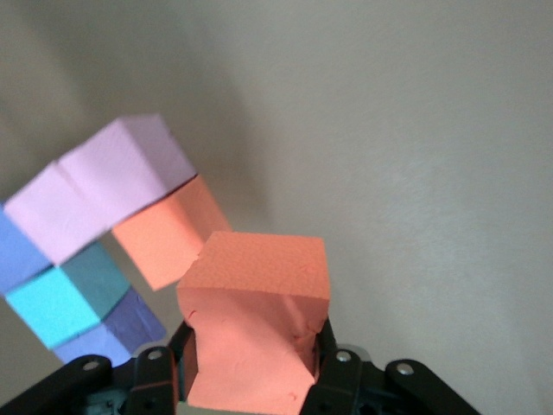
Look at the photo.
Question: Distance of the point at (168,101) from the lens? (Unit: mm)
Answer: 279 millimetres

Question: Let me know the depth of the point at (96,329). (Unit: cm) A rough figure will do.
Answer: 29 centimetres

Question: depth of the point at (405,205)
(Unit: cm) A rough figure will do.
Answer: 29 centimetres

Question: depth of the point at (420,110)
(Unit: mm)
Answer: 265 millimetres

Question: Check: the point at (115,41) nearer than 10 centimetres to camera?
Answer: no

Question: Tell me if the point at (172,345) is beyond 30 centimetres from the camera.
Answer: no

